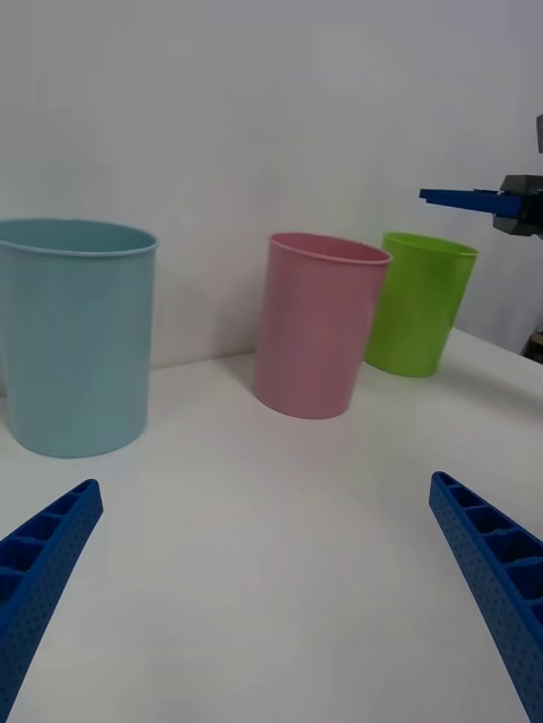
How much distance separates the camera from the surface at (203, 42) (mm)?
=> 483 mm, roughly.
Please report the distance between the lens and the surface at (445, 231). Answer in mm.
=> 889 mm or so.
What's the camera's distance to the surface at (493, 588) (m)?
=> It's roughly 0.107 m from the lens.
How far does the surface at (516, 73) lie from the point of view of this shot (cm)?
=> Somewhere near 81.8 cm.
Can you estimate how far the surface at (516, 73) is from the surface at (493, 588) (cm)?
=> Close to 101.1 cm.
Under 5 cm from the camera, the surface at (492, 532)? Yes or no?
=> no
